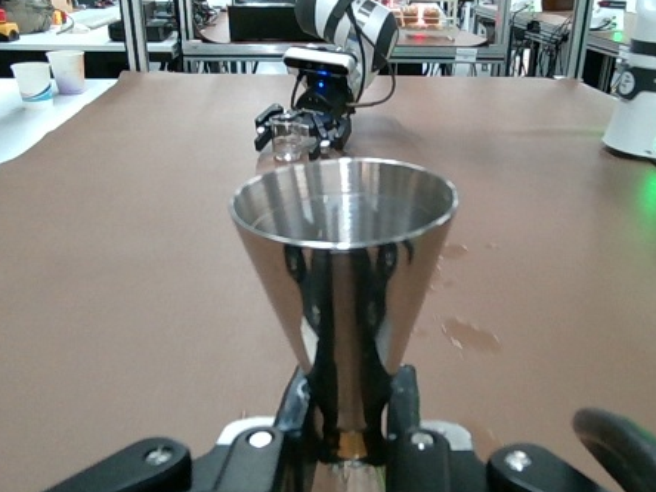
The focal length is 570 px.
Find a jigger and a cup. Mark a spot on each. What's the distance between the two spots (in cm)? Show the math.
Jigger: at (312, 217), depth ≈ 13.6 cm
Cup: at (65, 61), depth ≈ 124.3 cm
Difference across the image ≈ 75.7 cm
Depth difference = 124.3 − 13.6 = 110.7 cm
Total distance = √(difference across the image² + depth difference²) = √(75.7² + 110.7²) = 134.1 cm
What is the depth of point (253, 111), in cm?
114.7
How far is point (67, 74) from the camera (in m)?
1.25
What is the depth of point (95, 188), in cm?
75.0
